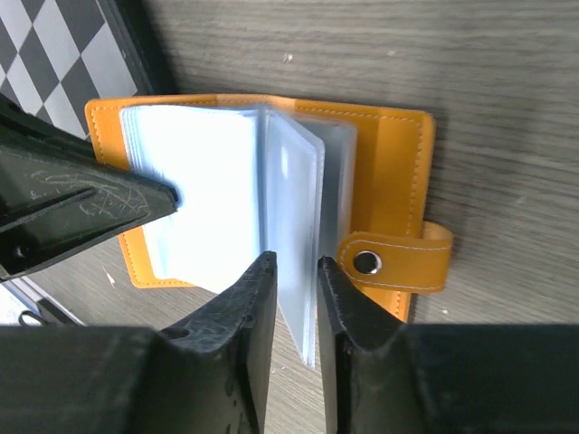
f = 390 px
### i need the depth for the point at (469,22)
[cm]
about 11.7 cm

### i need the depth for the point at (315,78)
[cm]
about 15.7 cm

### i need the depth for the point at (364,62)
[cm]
about 14.2 cm

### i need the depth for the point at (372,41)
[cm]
about 13.7 cm

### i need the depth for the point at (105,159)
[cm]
about 18.2 cm

